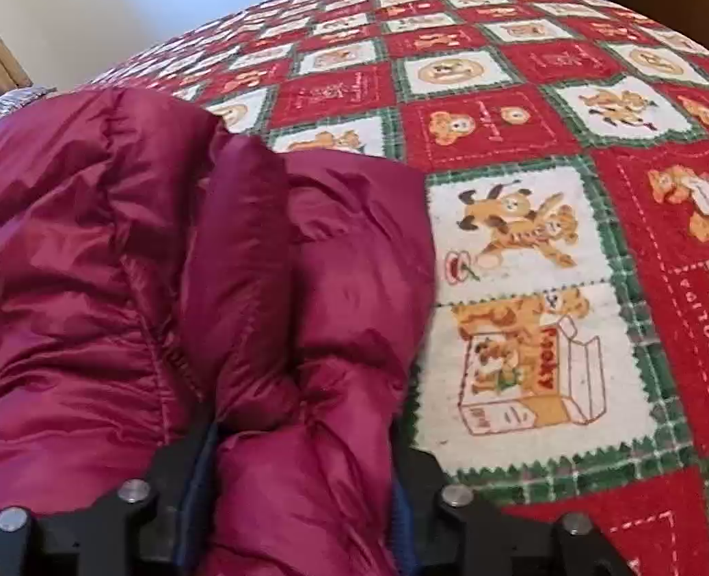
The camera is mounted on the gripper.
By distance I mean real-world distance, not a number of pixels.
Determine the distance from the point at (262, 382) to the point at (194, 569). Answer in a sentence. They're about 5.2 centimetres apart.
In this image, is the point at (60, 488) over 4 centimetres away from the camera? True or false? true
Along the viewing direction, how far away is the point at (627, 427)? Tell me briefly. Close to 9.7 centimetres.
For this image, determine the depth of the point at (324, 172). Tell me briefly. Somewhere near 15.1 centimetres.
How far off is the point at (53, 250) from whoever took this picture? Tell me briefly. Looks like 10.2 centimetres.
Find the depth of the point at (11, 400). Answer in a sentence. The point at (11, 400) sits about 8.9 centimetres away.
